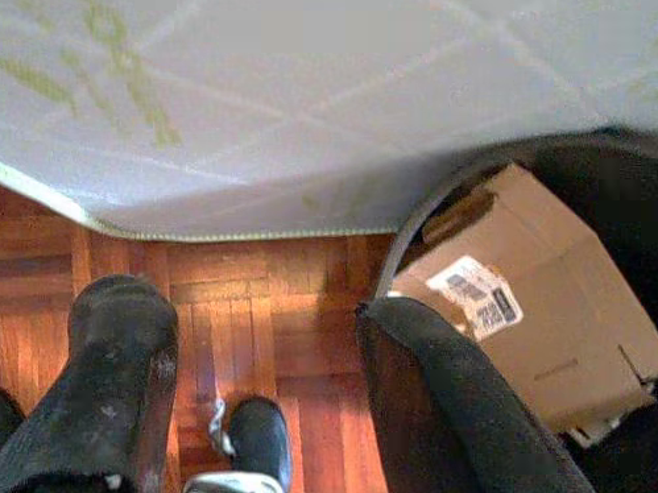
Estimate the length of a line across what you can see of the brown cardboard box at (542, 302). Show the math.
Real size ≈ 20.3 cm
Opposite edges: (439, 217), (649, 392)
Size in the image = √((649 - 439)² + (392 - 217)²) = 273 px
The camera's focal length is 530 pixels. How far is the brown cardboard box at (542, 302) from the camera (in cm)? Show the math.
Distance = focal length · real size / size in the image = 530 · 20.3 / 273 = 39.4 cm
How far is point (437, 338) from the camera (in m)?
0.08
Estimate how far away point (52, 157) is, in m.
0.31
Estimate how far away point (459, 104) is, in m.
0.27
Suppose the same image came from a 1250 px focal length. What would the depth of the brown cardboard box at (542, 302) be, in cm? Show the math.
Distance = focal length · real size / size in the image = 1250 · 20.3 / 273 = 92.9 cm
